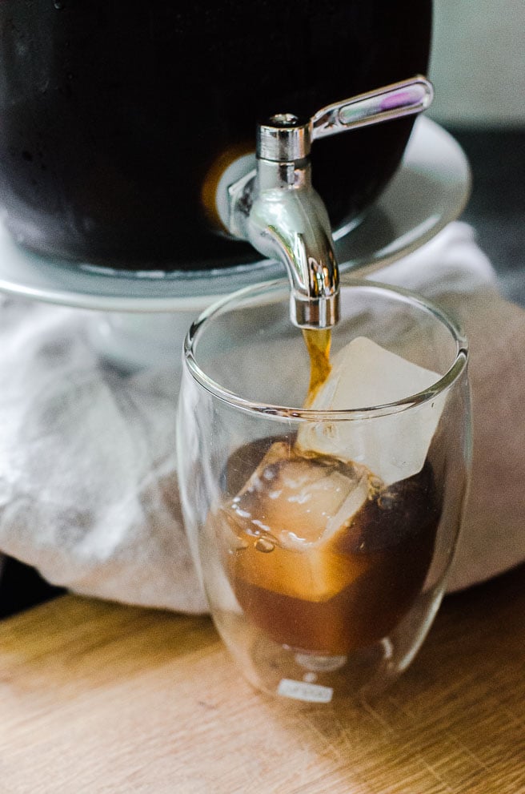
Estimate the clear glass tumbler at 322,487's real width, not how big it looks in the image.
A) 57 millimeters
B) 87 millimeters
Answer:
B)
Can you estimate how wide the metal spigot at 294,199 actually is?
Answer:
24 millimeters
Which is bigger in real life, the small label on glass at 304,691 or the clear glass tumbler at 322,487?
A) the clear glass tumbler
B) the small label on glass
Answer:
A)
How broad is the ice cube at 295,524?
A) 66 millimeters
B) 44 millimeters
Answer:
B)
gripper aperture needed for the square ice cube at 382,433?
A) 46 millimeters
B) 21 millimeters
C) 10 millimeters
D) 97 millimeters
Answer:
A)
